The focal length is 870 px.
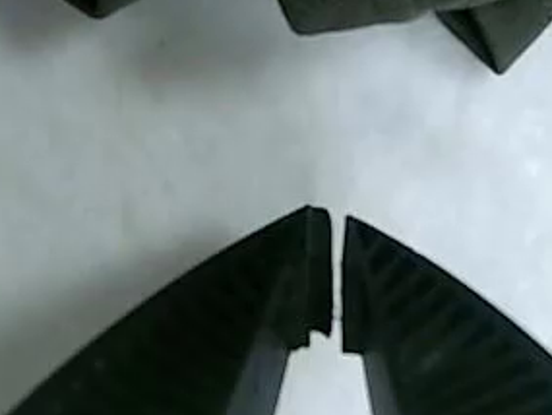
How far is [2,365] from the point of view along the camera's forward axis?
0.446ft

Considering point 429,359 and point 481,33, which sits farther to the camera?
point 481,33

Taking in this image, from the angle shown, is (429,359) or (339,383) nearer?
(429,359)

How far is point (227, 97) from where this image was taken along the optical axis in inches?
5.35

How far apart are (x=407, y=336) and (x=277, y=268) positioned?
0.077ft

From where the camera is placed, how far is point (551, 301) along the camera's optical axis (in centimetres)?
13.8

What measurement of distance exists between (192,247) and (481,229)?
45 mm

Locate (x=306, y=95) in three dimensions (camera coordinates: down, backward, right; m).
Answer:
(-0.017, -0.136, 0.005)

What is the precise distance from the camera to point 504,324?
104mm

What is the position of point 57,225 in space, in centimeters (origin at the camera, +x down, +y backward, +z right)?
(0.2, -13.6, -3.2)

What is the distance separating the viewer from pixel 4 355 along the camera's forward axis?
5.35 inches

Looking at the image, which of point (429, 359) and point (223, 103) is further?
point (223, 103)

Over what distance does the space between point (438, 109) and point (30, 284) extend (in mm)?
67

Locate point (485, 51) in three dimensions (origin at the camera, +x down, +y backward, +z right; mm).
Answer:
(-24, -132, 32)

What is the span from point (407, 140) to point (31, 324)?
0.062 m

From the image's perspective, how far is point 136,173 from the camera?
0.136 meters

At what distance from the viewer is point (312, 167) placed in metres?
0.136

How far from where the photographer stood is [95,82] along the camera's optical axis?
135mm

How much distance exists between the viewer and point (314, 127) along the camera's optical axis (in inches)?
5.36

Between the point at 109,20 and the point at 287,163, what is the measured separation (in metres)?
0.035

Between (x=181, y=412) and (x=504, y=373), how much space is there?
3.5 cm
